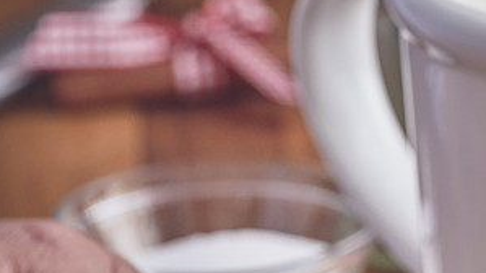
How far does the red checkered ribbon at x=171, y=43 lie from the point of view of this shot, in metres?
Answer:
about 0.867 metres
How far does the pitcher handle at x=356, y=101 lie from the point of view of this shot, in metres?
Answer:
about 0.629 metres
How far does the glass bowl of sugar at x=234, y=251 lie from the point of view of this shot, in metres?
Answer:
about 0.696 metres
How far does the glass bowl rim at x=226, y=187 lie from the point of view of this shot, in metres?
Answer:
about 0.732 metres
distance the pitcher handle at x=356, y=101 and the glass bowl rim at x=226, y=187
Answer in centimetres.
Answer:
about 11.1 centimetres
